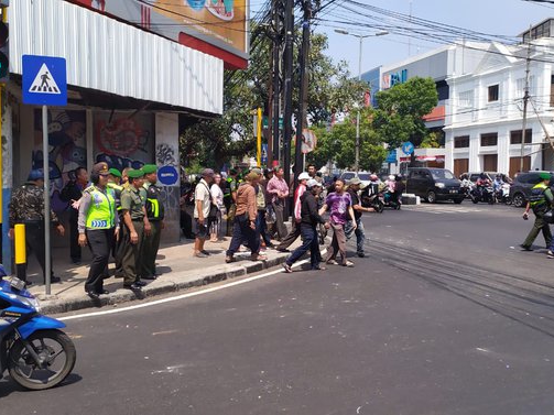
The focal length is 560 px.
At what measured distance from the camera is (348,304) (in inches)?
287

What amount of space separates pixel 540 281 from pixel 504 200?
21772mm

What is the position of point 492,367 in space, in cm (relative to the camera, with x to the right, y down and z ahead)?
(189, 140, 493)

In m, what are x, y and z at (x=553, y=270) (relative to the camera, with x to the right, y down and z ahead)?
(4.75, 1.08, 9.69)

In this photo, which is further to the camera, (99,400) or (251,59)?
(251,59)

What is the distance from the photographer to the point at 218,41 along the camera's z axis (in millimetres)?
17276

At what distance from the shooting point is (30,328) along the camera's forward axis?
438 centimetres

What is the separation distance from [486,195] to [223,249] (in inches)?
835

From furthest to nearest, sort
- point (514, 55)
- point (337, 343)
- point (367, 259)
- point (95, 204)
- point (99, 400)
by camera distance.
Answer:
point (514, 55), point (367, 259), point (95, 204), point (337, 343), point (99, 400)

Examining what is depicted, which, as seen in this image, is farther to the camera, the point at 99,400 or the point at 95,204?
the point at 95,204

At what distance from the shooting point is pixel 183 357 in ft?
17.2

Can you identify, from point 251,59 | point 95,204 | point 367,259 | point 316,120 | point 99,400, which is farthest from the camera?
point 316,120

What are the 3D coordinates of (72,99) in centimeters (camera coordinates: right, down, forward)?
(-400, -211, 1098)

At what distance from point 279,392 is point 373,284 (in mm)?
4512

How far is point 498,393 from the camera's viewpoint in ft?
14.2

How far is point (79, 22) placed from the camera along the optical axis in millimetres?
8983

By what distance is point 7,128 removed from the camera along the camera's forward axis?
8.12 meters

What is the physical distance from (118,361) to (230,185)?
9281 mm

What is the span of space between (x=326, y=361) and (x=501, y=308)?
10.2 feet

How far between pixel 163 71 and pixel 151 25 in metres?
4.64

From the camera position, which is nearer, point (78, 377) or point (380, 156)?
point (78, 377)

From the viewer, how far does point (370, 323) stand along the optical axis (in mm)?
6386

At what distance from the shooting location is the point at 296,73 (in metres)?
25.8
